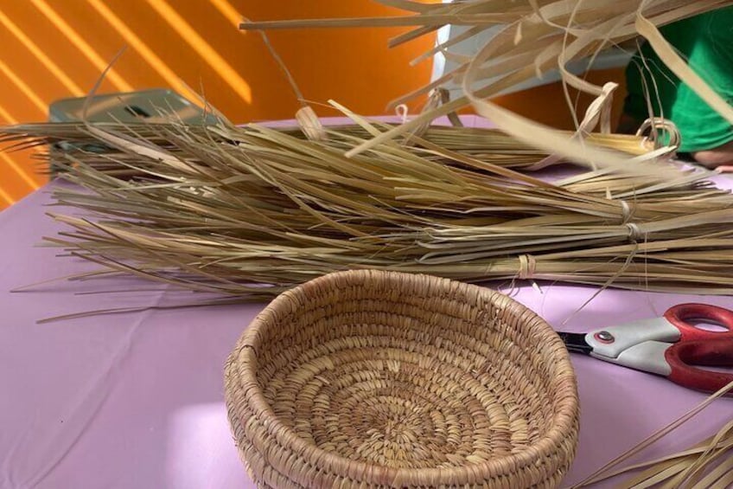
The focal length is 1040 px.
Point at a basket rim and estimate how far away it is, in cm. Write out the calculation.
Pixel: (414, 474)
Opposite edges: (227, 373), (577, 412)
Span in the image = √((577 - 227)² + (412 - 373)²) = 352 px
True span ≈ 15.8 cm
Depth = focal length × true span / span in the image = 1040 × 15.8 / 352 = 46.7 cm
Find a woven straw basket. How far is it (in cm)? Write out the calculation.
Pixel: (401, 387)
Opposite edges: (225, 376), (575, 397)
Span in the image = √((575 - 225)² + (397 - 376)²) = 351 px
True span ≈ 19.3 cm
Depth = focal length × true span / span in the image = 1040 × 19.3 / 351 = 57.2 cm
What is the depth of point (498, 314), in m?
0.590
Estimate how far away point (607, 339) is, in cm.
61.6
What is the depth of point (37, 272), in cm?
68.0
